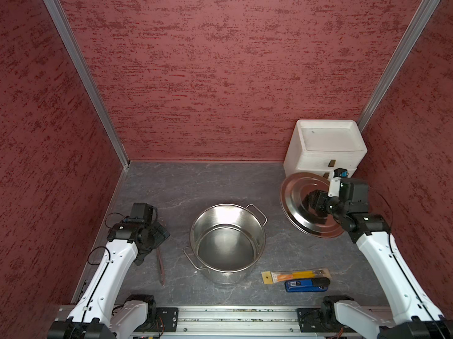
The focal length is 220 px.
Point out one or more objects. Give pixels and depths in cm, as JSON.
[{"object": "orange packaged tool", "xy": [269, 278], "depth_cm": 83.5}, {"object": "blue box cutter", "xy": [312, 284], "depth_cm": 78.7}]
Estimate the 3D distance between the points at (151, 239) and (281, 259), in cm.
52.1
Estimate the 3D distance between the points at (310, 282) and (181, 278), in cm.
47.4
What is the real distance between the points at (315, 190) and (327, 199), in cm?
4.4
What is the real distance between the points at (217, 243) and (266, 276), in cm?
23.2
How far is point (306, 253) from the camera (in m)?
0.91
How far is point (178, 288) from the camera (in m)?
0.82
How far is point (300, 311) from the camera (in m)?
0.77
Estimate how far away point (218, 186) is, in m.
1.13
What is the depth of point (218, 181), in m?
1.16
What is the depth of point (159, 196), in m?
1.08
